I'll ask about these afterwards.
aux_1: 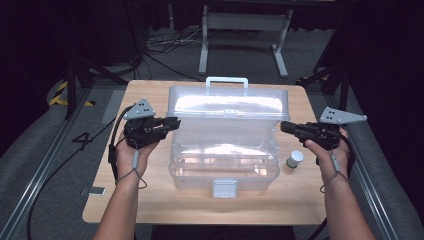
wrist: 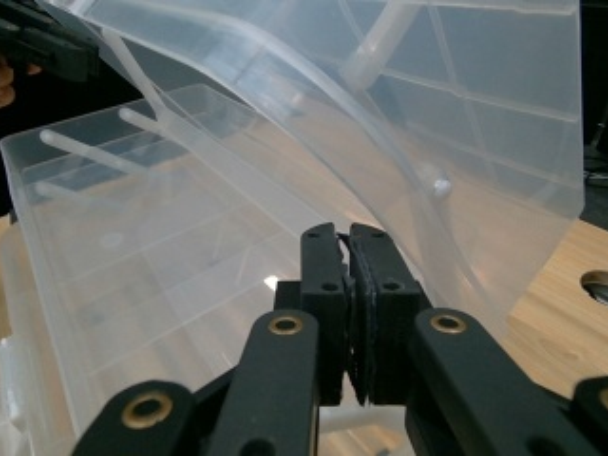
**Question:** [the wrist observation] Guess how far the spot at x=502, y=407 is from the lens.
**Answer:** 49 millimeters

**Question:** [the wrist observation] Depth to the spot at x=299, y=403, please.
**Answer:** 51 millimeters

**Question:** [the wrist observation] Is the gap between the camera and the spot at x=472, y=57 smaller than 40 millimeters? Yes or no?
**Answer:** no

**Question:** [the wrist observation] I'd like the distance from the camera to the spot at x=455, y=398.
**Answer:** 52 millimeters

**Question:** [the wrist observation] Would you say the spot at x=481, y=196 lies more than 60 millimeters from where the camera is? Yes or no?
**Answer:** yes

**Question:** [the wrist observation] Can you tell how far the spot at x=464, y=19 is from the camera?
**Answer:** 93 millimeters

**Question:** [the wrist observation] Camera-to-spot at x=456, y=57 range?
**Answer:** 95 millimeters

